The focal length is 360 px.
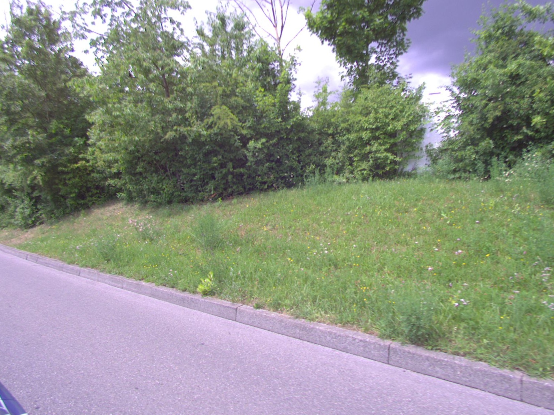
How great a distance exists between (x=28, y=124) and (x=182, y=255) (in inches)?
495

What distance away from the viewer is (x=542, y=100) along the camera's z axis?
7242mm

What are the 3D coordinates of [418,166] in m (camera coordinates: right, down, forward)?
(4.19, -1.17, 10.74)

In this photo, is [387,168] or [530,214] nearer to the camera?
[530,214]

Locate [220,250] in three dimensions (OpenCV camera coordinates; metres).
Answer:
(-1.08, 0.81, 7.05)

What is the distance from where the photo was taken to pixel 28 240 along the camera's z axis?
44.0 feet

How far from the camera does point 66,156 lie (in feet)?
46.2

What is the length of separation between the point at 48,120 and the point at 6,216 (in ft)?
18.9

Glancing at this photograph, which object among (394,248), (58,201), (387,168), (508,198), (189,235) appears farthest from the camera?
(58,201)

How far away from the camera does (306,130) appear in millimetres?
10858

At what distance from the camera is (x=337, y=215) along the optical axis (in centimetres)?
758

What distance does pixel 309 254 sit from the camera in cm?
606

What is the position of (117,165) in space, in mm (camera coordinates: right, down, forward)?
(-5605, -1455, 12896)

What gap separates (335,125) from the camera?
11.0 m

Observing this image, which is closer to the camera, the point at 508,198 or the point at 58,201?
the point at 508,198

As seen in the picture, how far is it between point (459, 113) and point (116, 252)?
8964 mm

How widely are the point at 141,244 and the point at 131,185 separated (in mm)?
5295

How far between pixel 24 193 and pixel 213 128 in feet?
35.9

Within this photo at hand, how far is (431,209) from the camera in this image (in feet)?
22.2

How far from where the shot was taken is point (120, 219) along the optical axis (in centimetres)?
1192

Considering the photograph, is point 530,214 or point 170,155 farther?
point 170,155

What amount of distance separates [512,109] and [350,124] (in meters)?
4.25

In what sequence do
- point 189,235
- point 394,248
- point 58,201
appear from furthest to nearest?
point 58,201
point 189,235
point 394,248
